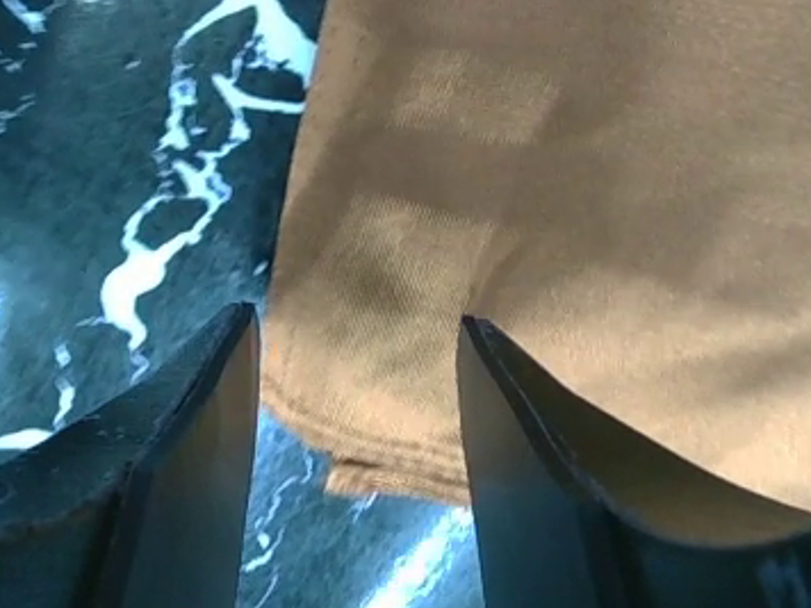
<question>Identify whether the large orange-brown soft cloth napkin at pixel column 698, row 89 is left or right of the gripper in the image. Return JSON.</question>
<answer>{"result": "right"}</answer>
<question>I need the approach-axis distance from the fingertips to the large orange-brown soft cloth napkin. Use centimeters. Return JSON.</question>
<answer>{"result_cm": 1.7}</answer>
